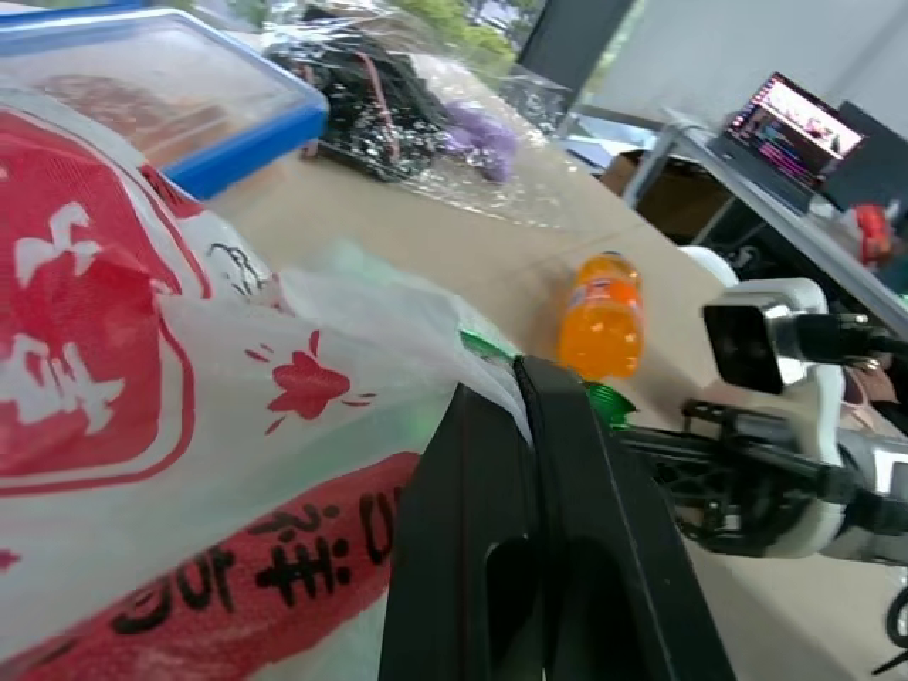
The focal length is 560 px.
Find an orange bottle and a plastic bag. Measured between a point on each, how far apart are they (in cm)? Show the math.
Orange bottle: at (600, 341), depth ~ 38.4 cm
Plastic bag: at (443, 121), depth ~ 52.4 cm
Offset across the image ~ 23.5 cm
Depth offset = 52.4 - 38.4 = 14.0 cm
Distance = sqrt(offset across the image**2 + depth offset**2) = sqrt(23.5**2 + 14.0**2) = 27.4 cm
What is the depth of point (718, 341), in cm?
27.9
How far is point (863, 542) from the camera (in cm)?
25.4
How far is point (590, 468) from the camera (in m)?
0.067
